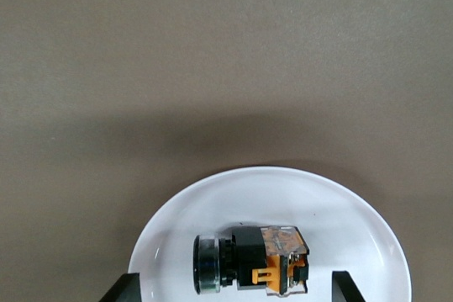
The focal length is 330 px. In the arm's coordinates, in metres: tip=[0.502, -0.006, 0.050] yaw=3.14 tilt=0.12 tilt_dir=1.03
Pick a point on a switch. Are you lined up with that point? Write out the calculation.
Switch: pixel (250, 261)
Spot straight below the gripper: (240, 256)
Gap right in the image ≈ 0.006 m
Gap up in the image ≈ -0.003 m
Image right, in the arm's axes = (cos(yaw), sin(yaw)) = (cos(3.14), sin(3.14)) = (-1.000, 0.002)
Image up, in the arm's axes = (-sin(yaw), cos(yaw)) = (-0.002, -1.000)
Move = gap right * image right + gap up * image up = 0.006 * (-1.000, 0.002) + (-0.003) * (-0.002, -1.000) = (-0.006, 0.003) m
Target = tip + move = (0.502, -0.006) + (-0.006, 0.003) = (0.496, -0.003) m
Distance to move = sqrt((-0.006)^2 + 0.003^2) = 0.007 m
Lined up (within 0.02 m)? 0.007 < 0.02, so yes
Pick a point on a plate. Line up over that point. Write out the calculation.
Plate: pixel (355, 226)
Spot straight below the gripper: (240, 256)
Gap right in the image ≈ 0.073 m
Gap up in the image ≈ 0.004 m
Image right, in the arm's axes = (cos(yaw), sin(yaw)) = (cos(3.14), sin(3.14)) = (-1.000, 0.002)
Image up, in the arm's axes = (-sin(yaw), cos(yaw)) = (-0.002, -1.000)
Move = gap right * image right + gap up * image up = 0.073 * (-1.000, 0.002) + 0.004 * (-0.002, -1.000) = (-0.073, -0.004) m
Target = tip + move = (0.502, -0.006) + (-0.073, -0.004) = (0.429, -0.010) m
Distance to move = sqrt((-0.073)^2 + (-0.004)^2) = 0.073 m
Lined up before moving (within 0.02 m)? 0.073 >= 0.02, so no
